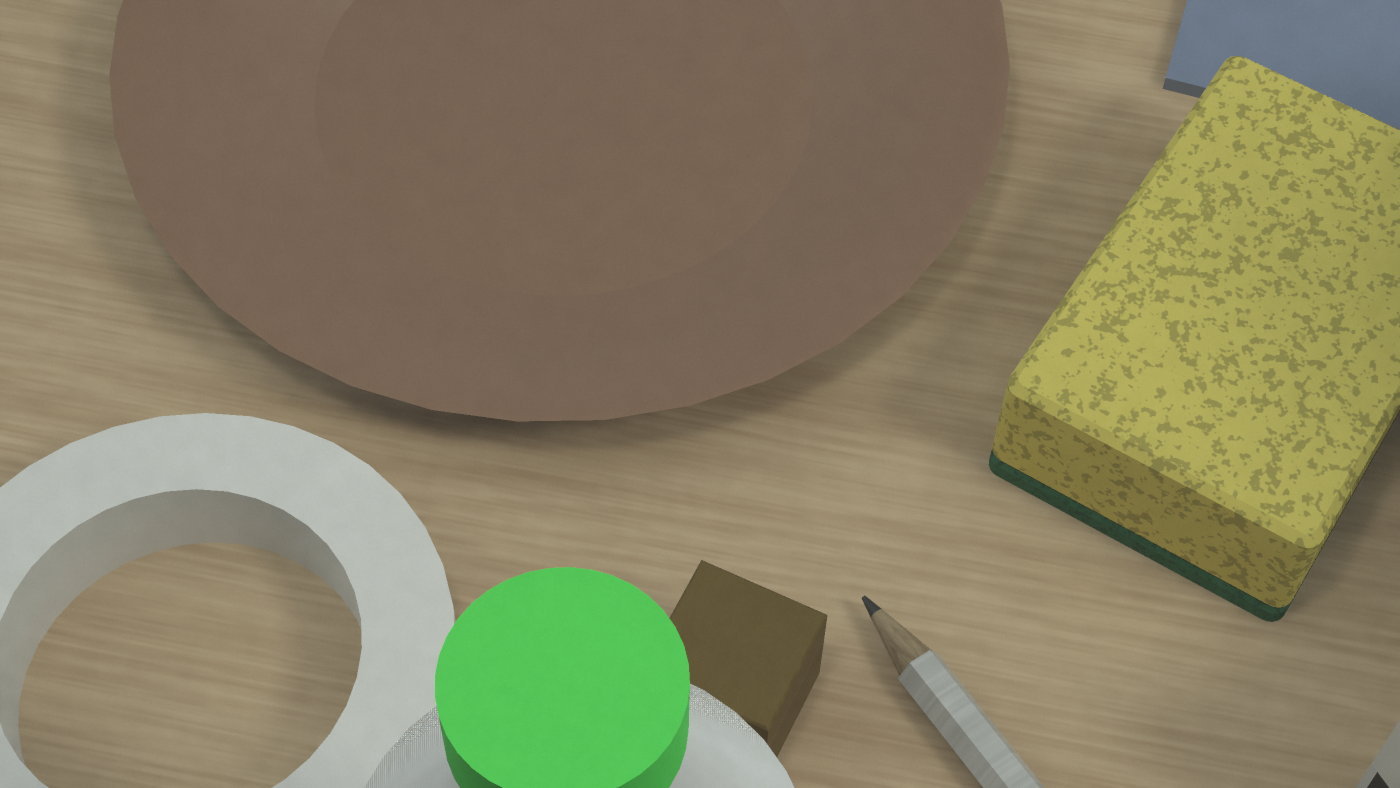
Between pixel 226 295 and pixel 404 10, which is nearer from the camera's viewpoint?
pixel 226 295

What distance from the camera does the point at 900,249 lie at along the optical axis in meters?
0.543

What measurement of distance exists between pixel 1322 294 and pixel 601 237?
0.169 meters

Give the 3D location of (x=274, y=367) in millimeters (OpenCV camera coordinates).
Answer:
(-100, -6, 547)

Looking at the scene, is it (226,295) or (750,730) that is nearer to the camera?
(750,730)

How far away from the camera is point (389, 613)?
19.15 inches

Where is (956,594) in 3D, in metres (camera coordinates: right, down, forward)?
(0.057, 0.045, 0.518)

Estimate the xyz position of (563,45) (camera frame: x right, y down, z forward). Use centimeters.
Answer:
(-3.5, -8.9, 59.5)

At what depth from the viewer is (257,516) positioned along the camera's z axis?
1.666 feet

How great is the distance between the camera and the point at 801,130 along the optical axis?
0.582 meters

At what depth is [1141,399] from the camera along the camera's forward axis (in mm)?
502

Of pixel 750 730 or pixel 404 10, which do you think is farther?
pixel 404 10

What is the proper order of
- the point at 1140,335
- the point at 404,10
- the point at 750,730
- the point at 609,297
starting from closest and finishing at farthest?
the point at 750,730 → the point at 1140,335 → the point at 609,297 → the point at 404,10

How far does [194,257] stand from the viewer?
21.08 inches

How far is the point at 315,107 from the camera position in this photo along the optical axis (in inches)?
22.97

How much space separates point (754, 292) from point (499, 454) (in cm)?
7.1

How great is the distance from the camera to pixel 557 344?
1.766ft

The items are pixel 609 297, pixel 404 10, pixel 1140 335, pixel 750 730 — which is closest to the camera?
pixel 750 730

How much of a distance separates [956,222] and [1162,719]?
4.90 inches

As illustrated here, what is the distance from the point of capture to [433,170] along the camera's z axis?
0.573 meters

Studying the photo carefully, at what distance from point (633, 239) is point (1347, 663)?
193mm

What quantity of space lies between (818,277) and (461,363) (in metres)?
0.086

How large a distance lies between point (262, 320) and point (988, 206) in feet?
0.590
